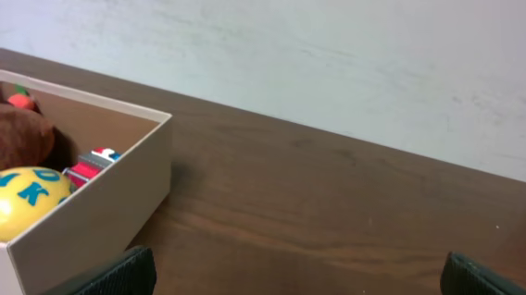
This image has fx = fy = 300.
gripper advance to level with the yellow ball at (33,185): 9.6 cm
the brown plush bear at (28,138) depth along approach from the jaw tips: 17.6 cm
end effector lateral offset to the brown plush bear at (28,138): left: 23.6 cm
